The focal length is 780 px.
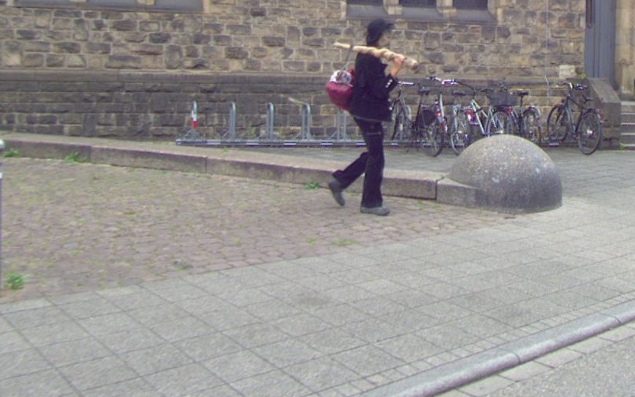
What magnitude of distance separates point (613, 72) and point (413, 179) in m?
9.26

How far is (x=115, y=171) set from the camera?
917 cm

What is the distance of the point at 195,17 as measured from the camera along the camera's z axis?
1271 cm

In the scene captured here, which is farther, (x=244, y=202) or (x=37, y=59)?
(x=37, y=59)

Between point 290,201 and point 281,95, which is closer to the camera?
point 290,201

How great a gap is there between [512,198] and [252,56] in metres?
6.17

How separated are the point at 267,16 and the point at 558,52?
551 centimetres

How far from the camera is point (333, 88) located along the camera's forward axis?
24.8ft

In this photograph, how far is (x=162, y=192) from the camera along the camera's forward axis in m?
8.22

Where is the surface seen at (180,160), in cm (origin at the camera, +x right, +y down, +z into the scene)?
(-161, -45, 945)

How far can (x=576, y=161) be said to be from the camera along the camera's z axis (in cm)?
1149

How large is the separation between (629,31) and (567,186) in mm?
7763

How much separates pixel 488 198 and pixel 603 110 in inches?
238

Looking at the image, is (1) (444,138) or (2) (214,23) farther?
(2) (214,23)

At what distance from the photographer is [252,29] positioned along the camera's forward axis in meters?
12.9

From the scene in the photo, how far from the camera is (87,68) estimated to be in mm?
12448

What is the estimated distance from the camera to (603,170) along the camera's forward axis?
1069 cm

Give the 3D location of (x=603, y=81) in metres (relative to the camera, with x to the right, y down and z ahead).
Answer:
(5.09, -1.96, 13.49)

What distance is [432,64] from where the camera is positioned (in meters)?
13.6

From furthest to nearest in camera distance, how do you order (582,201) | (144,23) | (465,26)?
1. (465,26)
2. (144,23)
3. (582,201)

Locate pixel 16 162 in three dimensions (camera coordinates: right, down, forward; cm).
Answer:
(-351, -44, 949)

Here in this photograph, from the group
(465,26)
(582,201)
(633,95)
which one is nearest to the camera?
(582,201)

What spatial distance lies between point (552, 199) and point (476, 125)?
16.3 ft
